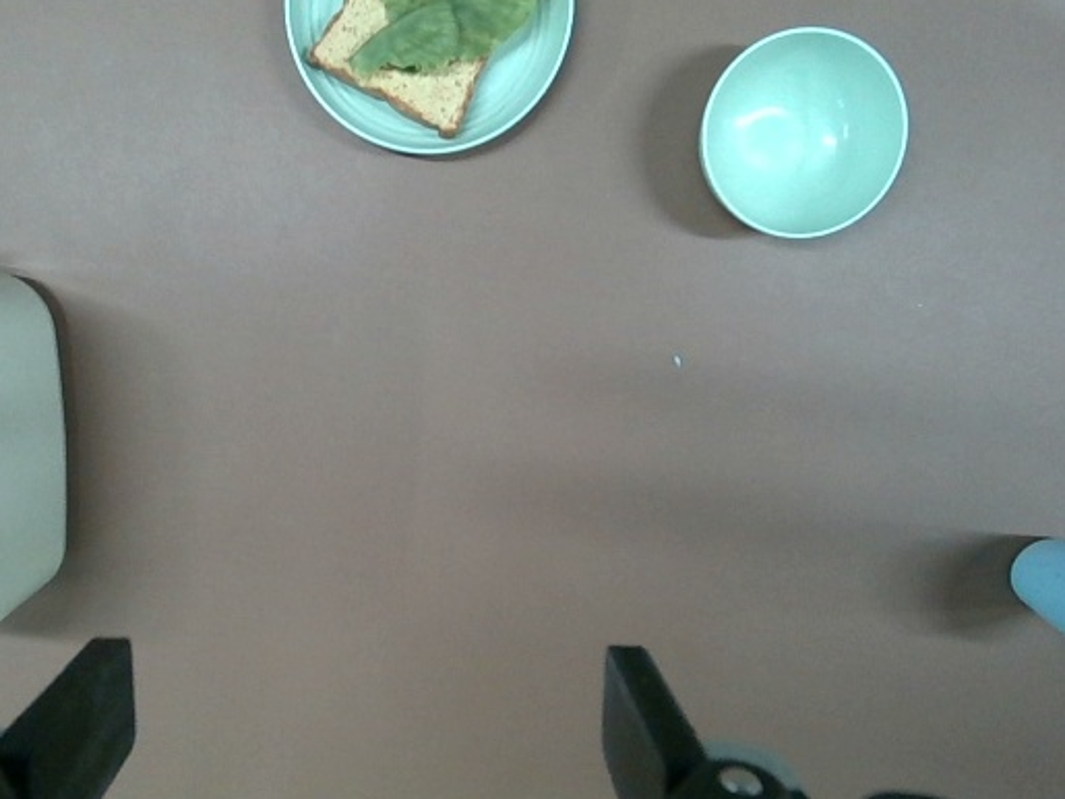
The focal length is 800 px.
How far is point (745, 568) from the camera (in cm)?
62.6
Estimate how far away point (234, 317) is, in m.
0.608
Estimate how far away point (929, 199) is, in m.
0.580
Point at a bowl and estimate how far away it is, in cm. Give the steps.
Location: (807, 119)
Edge pixels: (804, 27), (804, 237)
Apparent span = 237 - 27 = 210 px
True span ≈ 13.6 cm
Depth = focal length · true span / apparent span = 800 · 13.6 / 210 = 51.8 cm
